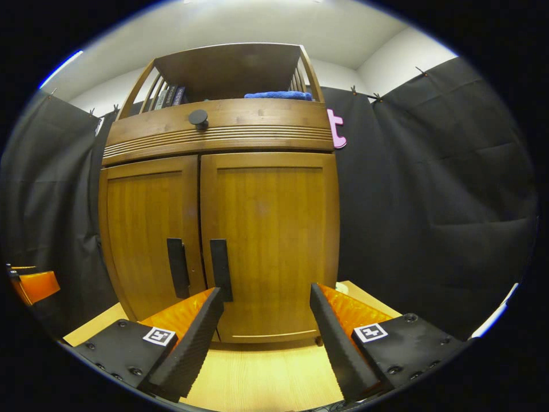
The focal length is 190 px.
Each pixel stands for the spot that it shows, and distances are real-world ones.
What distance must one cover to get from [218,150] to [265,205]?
157 millimetres

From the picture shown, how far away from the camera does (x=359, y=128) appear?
1.061 meters

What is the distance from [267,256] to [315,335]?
319 millimetres

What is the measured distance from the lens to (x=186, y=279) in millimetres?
311

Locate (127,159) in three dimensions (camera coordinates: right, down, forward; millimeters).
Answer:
(-332, -125, 306)

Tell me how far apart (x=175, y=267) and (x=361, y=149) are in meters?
1.219

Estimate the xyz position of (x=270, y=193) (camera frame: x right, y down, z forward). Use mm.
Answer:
(-7, -26, 346)

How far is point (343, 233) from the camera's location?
1053 millimetres

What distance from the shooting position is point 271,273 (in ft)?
1.140

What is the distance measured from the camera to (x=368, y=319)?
7.7 centimetres

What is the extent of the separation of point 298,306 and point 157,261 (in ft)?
1.092

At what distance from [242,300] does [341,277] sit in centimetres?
91.8

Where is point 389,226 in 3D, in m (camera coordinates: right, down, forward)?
(0.710, 0.136, 0.963)

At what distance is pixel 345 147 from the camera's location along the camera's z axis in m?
1.054

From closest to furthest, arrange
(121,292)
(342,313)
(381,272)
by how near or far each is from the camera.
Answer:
(342,313)
(121,292)
(381,272)

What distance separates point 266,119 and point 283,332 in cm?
57.5

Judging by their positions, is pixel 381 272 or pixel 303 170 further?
pixel 381 272

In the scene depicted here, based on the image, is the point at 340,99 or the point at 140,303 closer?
the point at 140,303

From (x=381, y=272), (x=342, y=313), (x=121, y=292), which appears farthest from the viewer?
(x=381, y=272)

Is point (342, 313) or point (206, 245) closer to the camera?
point (342, 313)

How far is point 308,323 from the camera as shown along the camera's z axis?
36.5cm

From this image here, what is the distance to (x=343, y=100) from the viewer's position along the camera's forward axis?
1.061m

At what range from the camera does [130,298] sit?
0.304 metres
